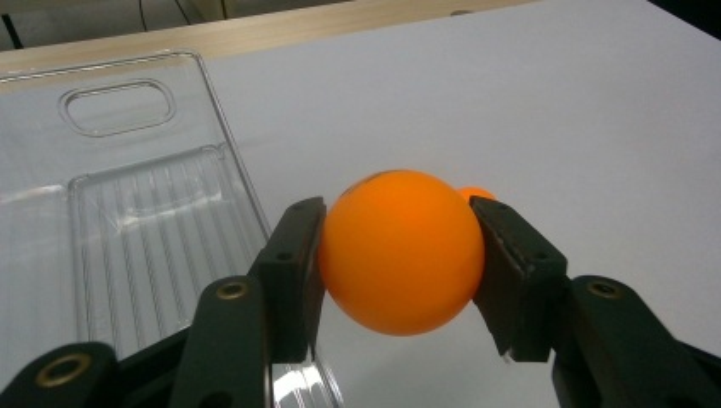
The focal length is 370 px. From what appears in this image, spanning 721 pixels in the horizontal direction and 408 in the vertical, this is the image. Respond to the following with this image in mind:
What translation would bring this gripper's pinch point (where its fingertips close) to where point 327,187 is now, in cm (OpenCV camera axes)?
(-3.2, -1.9, 14.0)

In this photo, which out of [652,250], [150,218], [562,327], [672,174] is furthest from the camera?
[672,174]

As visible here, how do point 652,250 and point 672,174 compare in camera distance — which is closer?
point 652,250

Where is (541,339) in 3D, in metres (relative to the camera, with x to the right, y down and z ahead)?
(0.033, 0.024, 0.066)

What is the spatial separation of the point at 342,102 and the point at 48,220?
21.4 centimetres

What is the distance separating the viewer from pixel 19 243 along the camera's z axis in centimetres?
20.8

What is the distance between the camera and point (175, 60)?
0.681ft

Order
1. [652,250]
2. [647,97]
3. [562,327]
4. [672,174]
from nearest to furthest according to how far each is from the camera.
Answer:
[562,327] → [652,250] → [672,174] → [647,97]

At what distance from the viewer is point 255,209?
0.230 m

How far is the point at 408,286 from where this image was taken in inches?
2.78

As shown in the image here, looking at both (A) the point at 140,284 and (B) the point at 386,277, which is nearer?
(B) the point at 386,277

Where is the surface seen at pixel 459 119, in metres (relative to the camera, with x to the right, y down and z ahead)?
(0.083, -0.071, 0.309)

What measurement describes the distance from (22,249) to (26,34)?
1.550 metres

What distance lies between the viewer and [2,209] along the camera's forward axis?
0.719 ft

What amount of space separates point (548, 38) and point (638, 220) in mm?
244

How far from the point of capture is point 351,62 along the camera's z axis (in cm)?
34.3

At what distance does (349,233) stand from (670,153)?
357 millimetres

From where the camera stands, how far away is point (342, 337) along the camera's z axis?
0.193 meters

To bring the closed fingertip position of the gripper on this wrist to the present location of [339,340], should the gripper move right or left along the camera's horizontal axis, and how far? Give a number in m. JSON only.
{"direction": "left", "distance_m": 0.021}

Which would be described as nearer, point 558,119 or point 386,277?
point 386,277

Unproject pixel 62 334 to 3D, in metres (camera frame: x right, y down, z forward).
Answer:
(-0.148, 0.064, 0.181)

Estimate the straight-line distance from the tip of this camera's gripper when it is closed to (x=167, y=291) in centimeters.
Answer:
14.9

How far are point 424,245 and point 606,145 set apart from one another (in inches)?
12.24

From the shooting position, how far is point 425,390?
7.18 inches

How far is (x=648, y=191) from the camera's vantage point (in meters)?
0.281

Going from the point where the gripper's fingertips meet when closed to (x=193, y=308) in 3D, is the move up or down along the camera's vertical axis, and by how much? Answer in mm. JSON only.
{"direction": "down", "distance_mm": 48}

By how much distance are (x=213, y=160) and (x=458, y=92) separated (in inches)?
8.50
